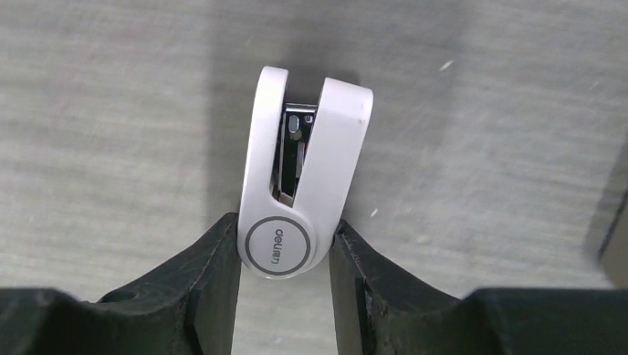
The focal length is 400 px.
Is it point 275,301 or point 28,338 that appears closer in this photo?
point 28,338

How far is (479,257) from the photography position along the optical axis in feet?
0.512

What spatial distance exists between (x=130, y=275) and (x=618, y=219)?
191 mm

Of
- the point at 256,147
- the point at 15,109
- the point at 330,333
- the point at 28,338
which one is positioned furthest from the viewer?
the point at 330,333

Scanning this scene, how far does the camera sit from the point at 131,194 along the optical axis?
148 millimetres

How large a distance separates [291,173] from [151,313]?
0.078 meters

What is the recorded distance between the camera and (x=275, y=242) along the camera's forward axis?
12.5 centimetres

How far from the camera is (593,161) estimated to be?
0.475 ft

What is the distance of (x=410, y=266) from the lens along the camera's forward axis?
15.7 centimetres

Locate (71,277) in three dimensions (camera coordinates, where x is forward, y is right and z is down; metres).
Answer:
(0.159, -0.102, 0.042)

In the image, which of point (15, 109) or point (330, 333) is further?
point (330, 333)

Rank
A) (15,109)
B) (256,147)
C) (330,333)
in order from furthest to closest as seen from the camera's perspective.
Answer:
(330,333), (15,109), (256,147)

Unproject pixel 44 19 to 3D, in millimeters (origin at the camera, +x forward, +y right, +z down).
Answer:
(130, -92, -54)

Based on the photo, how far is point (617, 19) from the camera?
0.429ft

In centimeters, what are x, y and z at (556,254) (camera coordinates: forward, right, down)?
(15.6, 9.3, 3.0)

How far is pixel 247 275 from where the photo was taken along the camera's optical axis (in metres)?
0.159

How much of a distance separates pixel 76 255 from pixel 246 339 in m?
0.079

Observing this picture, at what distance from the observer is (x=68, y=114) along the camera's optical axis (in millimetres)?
139

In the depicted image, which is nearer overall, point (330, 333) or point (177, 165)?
point (177, 165)

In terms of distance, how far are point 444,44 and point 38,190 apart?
0.522 feet

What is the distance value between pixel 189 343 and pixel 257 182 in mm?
58

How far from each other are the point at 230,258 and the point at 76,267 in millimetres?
87

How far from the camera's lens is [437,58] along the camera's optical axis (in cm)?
13.4
